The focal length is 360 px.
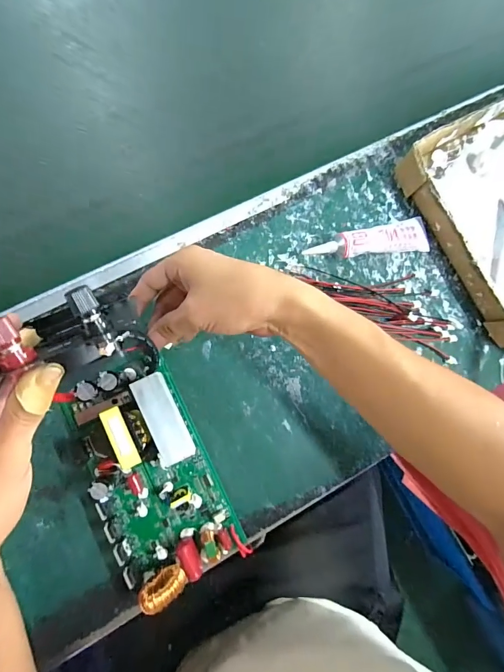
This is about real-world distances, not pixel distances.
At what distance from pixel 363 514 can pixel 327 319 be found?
0.41 m

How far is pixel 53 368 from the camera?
21.5 cm

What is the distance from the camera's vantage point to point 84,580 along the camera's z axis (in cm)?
30.7

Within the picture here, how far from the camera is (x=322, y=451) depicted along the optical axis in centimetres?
34.3

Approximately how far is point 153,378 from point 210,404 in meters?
0.07

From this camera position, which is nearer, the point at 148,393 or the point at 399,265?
the point at 148,393

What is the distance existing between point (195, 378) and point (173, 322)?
74 millimetres

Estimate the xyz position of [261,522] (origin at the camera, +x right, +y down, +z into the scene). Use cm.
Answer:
(0.9, 17.2, 33.0)

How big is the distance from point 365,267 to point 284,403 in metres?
0.16

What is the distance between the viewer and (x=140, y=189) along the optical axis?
120.1 centimetres

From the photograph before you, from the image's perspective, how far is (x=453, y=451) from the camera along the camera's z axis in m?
0.26

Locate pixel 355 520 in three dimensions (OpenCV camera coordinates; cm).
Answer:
(15.2, 27.1, 52.4)

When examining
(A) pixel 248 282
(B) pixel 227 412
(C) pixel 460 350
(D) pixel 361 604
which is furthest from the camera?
(D) pixel 361 604

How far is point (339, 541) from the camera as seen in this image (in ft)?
1.71

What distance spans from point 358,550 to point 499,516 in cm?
31.9

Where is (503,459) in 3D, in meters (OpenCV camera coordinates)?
(0.165, 0.081, 0.234)

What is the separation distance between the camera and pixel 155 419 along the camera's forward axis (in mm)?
272

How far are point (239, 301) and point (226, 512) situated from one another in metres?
0.20

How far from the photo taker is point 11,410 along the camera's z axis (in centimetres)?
20.6

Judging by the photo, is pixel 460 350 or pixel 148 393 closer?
pixel 148 393

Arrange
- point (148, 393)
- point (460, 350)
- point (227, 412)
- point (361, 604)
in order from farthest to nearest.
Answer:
point (361, 604), point (460, 350), point (227, 412), point (148, 393)

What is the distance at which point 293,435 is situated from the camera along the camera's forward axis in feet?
1.12

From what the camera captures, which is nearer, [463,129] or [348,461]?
[348,461]
